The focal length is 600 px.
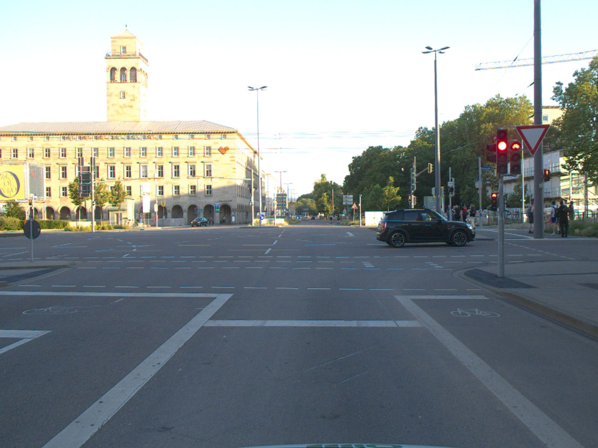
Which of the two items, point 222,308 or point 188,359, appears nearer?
point 188,359

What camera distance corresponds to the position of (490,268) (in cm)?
1736

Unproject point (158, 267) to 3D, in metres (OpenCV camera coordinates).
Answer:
(-4.08, 1.22, 17.74)

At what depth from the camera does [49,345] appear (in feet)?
24.2

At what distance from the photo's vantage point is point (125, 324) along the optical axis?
28.9 feet

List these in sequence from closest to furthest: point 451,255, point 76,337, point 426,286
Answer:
point 76,337 → point 426,286 → point 451,255

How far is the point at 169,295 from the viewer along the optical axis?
471 inches

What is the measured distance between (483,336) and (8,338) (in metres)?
6.17

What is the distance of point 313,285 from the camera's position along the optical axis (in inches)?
542

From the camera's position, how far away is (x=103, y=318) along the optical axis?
9.43m

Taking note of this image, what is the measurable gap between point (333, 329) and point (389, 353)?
5.14 ft

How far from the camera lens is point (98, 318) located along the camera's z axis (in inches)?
367

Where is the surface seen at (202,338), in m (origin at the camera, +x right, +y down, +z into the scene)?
(-1.25, 1.41, 7.84)

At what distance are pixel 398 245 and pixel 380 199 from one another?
5285 cm

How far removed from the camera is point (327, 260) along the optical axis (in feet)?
65.8

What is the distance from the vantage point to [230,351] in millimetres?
7090

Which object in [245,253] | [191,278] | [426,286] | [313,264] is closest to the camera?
[426,286]

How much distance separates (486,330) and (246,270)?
31.1 ft

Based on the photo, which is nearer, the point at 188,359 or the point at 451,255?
the point at 188,359

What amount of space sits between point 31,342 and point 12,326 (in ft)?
3.77

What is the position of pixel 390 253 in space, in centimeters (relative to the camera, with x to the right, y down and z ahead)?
(349, 106, 2281)

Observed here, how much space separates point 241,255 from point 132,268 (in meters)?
5.65
